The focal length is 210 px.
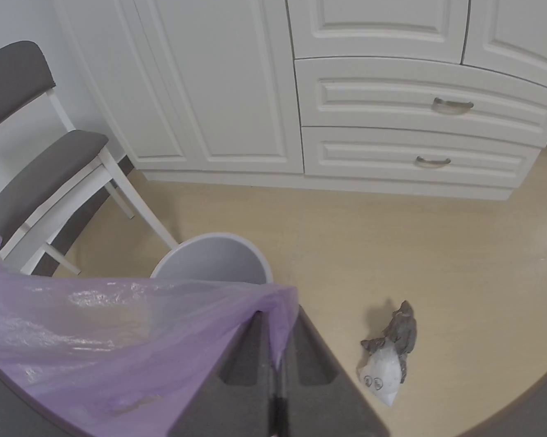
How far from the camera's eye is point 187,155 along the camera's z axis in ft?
2.479

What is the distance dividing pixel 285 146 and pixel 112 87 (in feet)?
2.176

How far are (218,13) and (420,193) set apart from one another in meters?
0.801

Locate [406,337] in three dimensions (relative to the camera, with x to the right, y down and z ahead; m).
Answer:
(0.250, 0.231, 0.343)

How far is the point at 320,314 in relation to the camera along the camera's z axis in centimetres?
50.0

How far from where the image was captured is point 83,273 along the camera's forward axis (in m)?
0.669

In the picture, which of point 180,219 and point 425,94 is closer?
point 425,94

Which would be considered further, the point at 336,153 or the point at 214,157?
the point at 214,157

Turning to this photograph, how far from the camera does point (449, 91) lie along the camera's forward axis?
35.9 cm

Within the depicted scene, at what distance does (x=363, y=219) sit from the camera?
0.647m

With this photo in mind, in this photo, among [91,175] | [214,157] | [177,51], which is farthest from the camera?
[214,157]

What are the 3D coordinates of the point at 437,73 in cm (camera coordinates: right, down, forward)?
(37.6, -31.5, 33.9)

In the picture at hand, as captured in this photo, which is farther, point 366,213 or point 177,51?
point 366,213

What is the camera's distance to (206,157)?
0.738m

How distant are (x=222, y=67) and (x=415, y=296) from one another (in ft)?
2.529

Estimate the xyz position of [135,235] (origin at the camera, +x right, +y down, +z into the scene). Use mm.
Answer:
(-541, 77, 756)

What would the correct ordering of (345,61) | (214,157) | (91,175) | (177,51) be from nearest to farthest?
(91,175), (345,61), (177,51), (214,157)

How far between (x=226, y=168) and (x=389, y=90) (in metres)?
0.582

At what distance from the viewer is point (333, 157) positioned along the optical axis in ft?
2.025

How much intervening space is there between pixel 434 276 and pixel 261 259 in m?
0.480

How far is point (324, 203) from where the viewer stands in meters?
0.714

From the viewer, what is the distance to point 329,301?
517 mm

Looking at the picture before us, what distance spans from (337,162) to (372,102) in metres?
0.217
